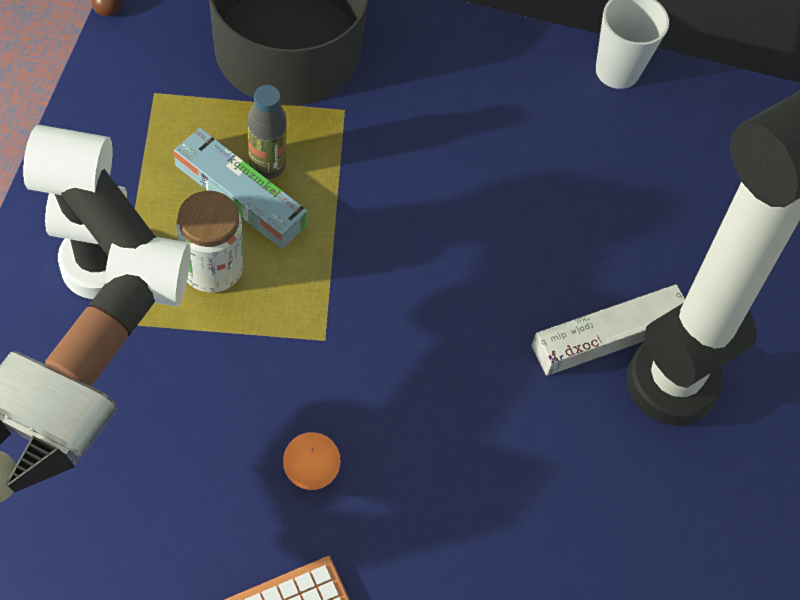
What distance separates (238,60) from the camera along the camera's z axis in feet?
5.68

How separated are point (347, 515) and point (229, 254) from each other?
325mm

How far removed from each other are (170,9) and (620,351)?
75.0 cm

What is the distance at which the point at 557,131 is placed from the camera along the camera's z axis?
179.8 cm

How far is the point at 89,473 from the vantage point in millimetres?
1526

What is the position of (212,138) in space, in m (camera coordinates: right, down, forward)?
(-0.232, -0.200, 1.707)

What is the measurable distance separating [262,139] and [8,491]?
0.54 metres

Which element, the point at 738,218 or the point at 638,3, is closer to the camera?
the point at 738,218

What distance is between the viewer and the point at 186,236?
5.078 feet

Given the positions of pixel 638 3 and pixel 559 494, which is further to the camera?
pixel 638 3

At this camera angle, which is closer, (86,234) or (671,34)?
(86,234)

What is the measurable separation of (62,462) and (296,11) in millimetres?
779

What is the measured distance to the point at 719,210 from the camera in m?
1.76

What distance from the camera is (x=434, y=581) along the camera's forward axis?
1500mm

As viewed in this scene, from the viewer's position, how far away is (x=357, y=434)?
1574 mm

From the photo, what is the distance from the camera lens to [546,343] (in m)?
1.61

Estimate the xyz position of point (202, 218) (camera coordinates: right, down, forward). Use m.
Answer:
(-0.222, -0.092, 1.552)
